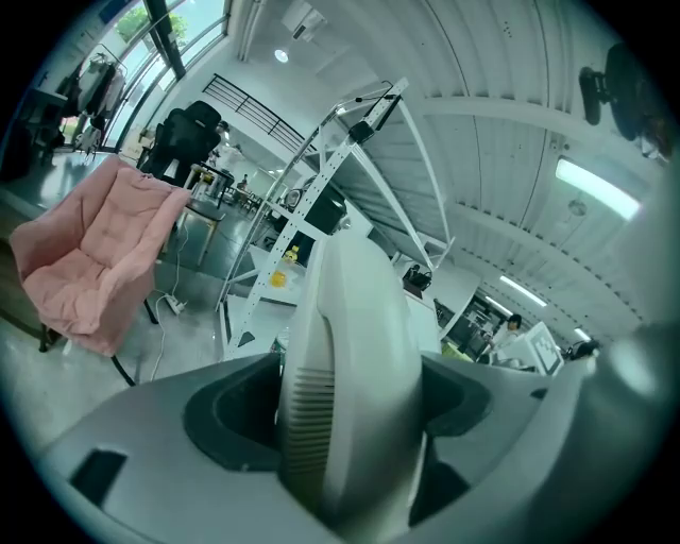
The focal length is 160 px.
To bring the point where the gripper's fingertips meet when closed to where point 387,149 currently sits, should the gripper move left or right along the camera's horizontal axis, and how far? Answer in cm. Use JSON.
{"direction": "right", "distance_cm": 34.0}

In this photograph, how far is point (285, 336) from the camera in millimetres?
335

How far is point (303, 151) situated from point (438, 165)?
6.218 ft

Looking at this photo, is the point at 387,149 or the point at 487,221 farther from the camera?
the point at 487,221

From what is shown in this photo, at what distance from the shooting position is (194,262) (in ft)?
3.342

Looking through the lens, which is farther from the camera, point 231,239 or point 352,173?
point 231,239

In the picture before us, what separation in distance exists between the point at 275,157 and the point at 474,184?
636.7cm

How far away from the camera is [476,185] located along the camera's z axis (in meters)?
1.772

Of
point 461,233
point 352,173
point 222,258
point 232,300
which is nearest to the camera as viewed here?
point 352,173

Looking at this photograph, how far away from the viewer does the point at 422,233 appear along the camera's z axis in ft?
7.424

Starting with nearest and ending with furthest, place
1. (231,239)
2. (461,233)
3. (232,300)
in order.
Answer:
1. (232,300)
2. (231,239)
3. (461,233)

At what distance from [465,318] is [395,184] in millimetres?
6086

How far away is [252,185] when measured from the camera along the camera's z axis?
204.84 inches

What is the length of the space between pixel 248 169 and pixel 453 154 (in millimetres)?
6311

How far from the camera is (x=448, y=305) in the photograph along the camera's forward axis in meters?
4.405

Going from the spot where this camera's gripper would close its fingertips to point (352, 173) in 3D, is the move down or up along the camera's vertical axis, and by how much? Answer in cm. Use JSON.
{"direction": "up", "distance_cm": 66.9}

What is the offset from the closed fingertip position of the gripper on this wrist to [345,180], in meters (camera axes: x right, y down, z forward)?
(0.022, -0.721, 0.955)

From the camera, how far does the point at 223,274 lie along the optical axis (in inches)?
46.28

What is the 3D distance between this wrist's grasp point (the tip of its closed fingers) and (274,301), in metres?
1.615

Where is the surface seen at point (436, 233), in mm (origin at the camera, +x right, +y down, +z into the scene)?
(1233, -508, 1883)

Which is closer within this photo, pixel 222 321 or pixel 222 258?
pixel 222 321

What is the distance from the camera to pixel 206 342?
849 mm

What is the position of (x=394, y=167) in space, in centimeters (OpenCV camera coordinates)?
(45.8, -90.7, 120.2)

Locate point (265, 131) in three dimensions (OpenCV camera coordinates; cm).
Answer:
(-277.6, -512.2, 435.3)

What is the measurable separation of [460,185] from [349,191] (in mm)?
2110

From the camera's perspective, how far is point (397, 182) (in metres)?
1.413

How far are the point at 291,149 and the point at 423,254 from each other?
6511mm
